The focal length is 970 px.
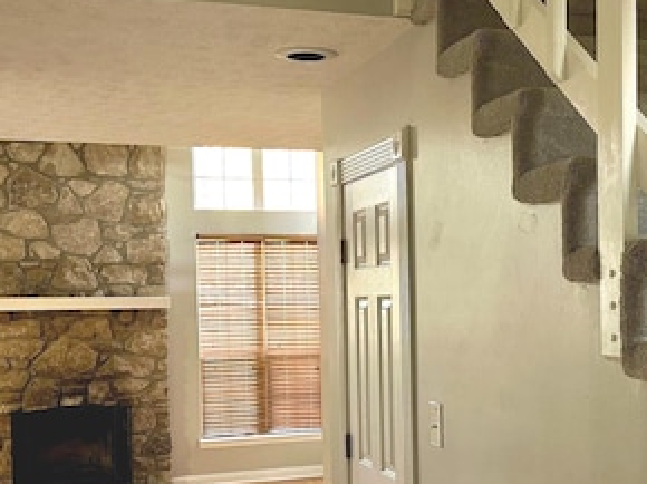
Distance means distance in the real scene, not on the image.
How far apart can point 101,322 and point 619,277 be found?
267 inches

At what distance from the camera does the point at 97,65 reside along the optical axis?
3.18 meters

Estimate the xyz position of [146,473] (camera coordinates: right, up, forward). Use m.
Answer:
(-1.48, -1.94, 8.08)

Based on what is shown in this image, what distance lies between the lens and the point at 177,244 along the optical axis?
8361 millimetres

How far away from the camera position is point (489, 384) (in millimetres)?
2397

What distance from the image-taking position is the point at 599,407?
188 cm

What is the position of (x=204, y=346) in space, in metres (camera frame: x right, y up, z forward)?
(-1.02, -0.91, 8.40)

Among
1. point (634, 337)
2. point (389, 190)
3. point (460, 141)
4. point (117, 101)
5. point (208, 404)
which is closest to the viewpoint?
point (634, 337)

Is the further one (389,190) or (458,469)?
(389,190)

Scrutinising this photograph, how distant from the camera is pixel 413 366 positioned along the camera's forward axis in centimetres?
291

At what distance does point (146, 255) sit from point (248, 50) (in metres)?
5.36

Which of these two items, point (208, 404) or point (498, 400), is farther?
point (208, 404)

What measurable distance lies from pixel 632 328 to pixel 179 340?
6.88 m

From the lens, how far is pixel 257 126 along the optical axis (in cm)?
426

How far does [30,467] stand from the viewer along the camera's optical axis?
307 inches

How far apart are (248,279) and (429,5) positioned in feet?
19.9

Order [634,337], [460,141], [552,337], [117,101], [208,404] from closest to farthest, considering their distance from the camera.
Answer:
[634,337]
[552,337]
[460,141]
[117,101]
[208,404]

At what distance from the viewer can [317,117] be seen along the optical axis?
13.5 feet

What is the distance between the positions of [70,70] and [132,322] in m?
5.07

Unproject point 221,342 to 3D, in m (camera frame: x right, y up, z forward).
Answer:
(-0.87, -0.88, 8.44)

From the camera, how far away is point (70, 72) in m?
3.27

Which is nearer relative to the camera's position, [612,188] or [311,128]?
[612,188]

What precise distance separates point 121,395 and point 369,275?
518 cm
